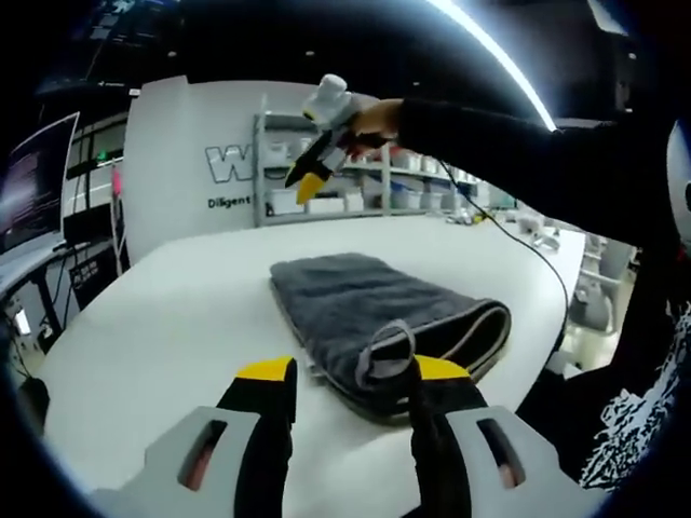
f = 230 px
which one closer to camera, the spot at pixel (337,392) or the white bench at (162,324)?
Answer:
The spot at pixel (337,392) sits closer.
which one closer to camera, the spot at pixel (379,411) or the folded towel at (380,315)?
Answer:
The spot at pixel (379,411) sits closer.
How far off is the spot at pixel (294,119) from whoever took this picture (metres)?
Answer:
2.098 metres or so.
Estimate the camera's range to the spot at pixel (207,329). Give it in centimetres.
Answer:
Close to 21.7 centimetres.
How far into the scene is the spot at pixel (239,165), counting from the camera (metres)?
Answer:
Approximately 2.348 metres.
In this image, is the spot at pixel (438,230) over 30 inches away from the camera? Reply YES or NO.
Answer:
YES.
